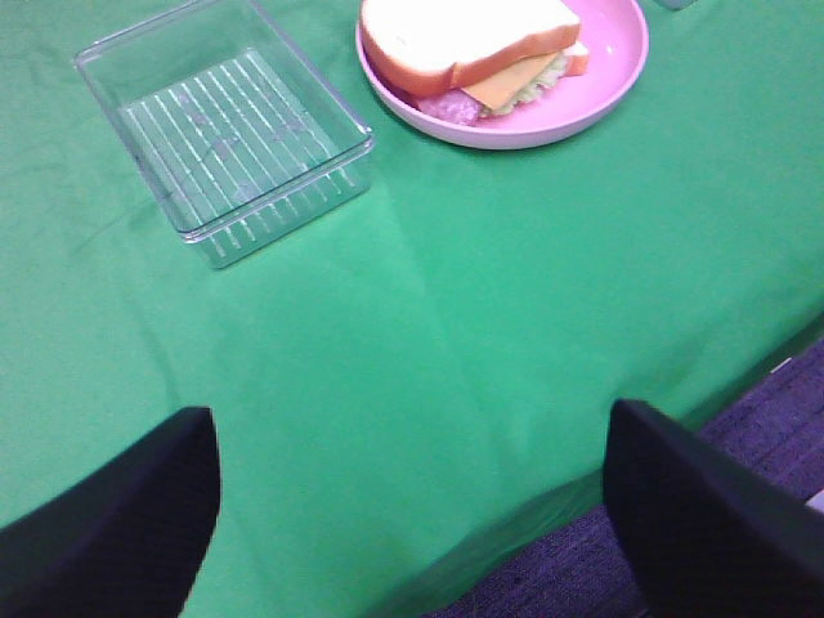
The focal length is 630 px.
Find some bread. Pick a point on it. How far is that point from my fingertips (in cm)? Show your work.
Where the fingertips would meet: at (408, 447), depth ≈ 12.1 cm
Bread: at (430, 45), depth ≈ 42.6 cm
Ahead = object depth − fingertip depth = 42.6 − 12.1 = 30.5 cm
Right of the fingertips ≈ 1.4 cm
Down from the fingertips ≈ -18.9 cm
Straight-line distance = √(ahead² + right² + down²) = √(30.5² + 1.4² + (-18.9)²) = 35.9 cm
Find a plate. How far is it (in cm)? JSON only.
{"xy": [613, 31], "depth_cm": 48.3}
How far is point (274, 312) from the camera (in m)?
0.390
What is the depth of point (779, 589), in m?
0.069
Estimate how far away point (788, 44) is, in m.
0.490
